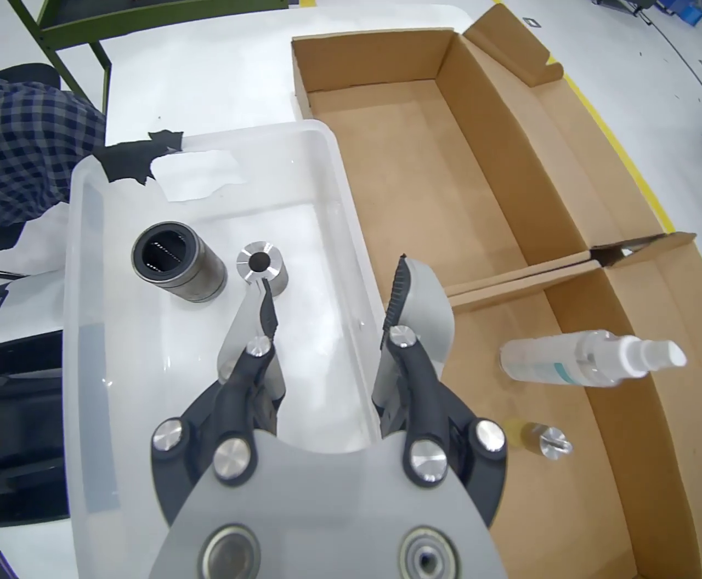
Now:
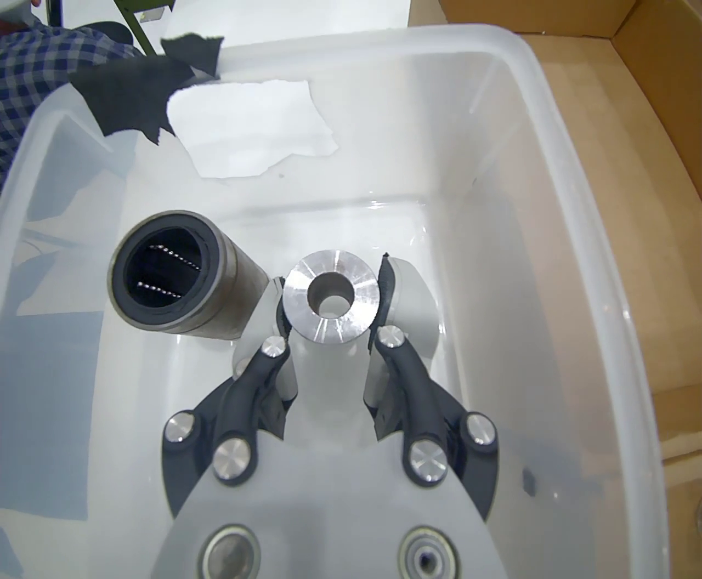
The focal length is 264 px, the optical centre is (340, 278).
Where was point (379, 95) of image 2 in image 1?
[269, 152]
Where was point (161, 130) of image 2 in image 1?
[147, 178]
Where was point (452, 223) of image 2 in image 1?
[326, 214]
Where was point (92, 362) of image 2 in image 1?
[101, 335]
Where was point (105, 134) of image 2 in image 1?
[110, 181]
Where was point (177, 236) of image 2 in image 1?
[166, 235]
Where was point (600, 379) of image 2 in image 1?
[357, 260]
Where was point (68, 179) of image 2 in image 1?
[95, 209]
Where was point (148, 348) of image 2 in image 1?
[143, 317]
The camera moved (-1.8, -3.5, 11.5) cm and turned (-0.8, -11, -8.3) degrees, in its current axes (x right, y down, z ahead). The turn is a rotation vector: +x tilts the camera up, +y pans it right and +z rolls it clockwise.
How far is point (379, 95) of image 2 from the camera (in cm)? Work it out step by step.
Same point in image 1: (269, 152)
Lens distortion: small
Without the rotation = (269, 152) rotated by (0.8, 11, 8.3) degrees = (339, 146)
Parallax in y = 146 − 95 = 51 px
Pixels from centre = 146 − 278 = -132 px
Depth = (focal length × move down − pixels from centre × move ahead) ÷ parallax = (264 × (-3.5) − (-132) × 11.5) ÷ 51 = (-924 − (-1518)) ÷ 51 = 594 ÷ 51 = 11.6 cm
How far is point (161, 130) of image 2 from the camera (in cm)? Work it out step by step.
Same point in image 1: (147, 178)
Lens distortion: small
Without the rotation = (147, 178) rotated by (0.8, 11, 8.3) degrees = (229, 164)
Parallax in x = 229 − 161 = 68 px
Pixels from centre = 229 − 340 = -111 px
Depth = (focal length × move right − pixels from centre × move ahead) ÷ parallax = (264 × (-1.8) − (-111) × 11.5) ÷ 68 = (-475.2 − (-1276.5)) ÷ 68 = 801.3 ÷ 68 = 11.8 cm
